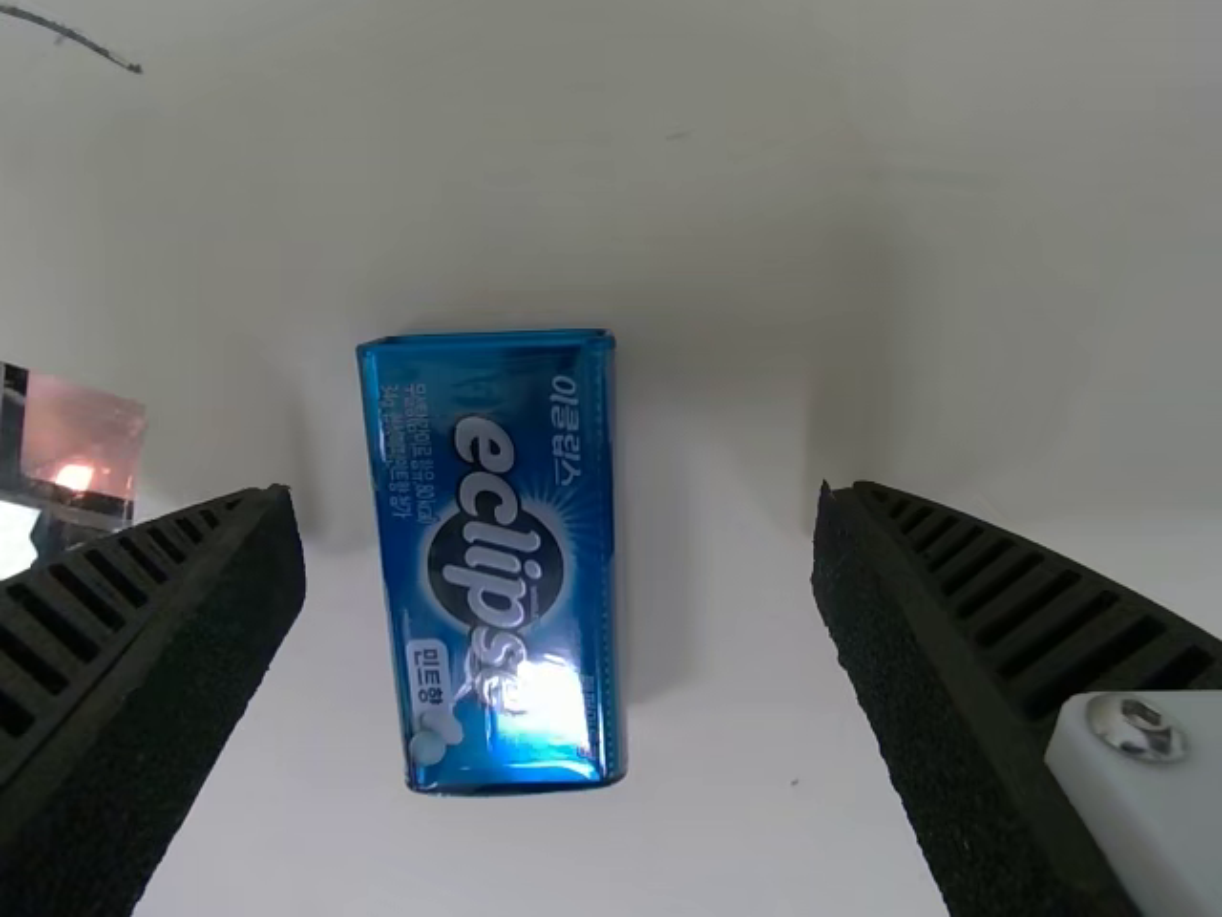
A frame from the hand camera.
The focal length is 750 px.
Looking at the picture, what's the actual width of the blue box? Give it in cm. Roughly is fine. Digits only.
4

Length of the blue box? Give it in cm. Roughly is fine. Digits only.
8

